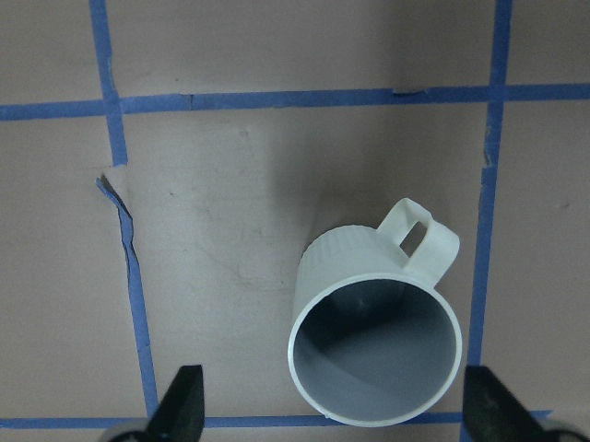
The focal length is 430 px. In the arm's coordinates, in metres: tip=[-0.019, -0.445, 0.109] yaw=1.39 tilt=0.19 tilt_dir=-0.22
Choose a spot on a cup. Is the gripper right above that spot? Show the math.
Cup: pixel (373, 352)
Where the gripper would land: (317, 257)
Gap right in the image ~ 0.031 m
Gap up in the image ~ -0.043 m
Image right, in the arm's axes = (cos(yaw), sin(yaw)) = (cos(1.39), sin(1.39)) = (0.180, 0.984)
Image up, in the arm's axes = (-sin(yaw), cos(yaw)) = (-0.984, 0.180)
Move = gap right * image right + gap up * image up = 0.031 * (0.180, 0.984) + (-0.043) * (-0.984, 0.180) = (0.048, 0.023) m
New position = tip + move = (-0.019, -0.445) + (0.048, 0.023) = (0.029, -0.422) m
Distance to move = sqrt(0.048**2 + 0.023**2) = 0.053 m
Lined up (within 0.02 m)? 0.053 >= 0.02, so no
